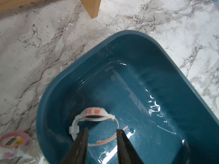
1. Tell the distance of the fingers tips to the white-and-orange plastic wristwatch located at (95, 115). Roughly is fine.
0.04 meters
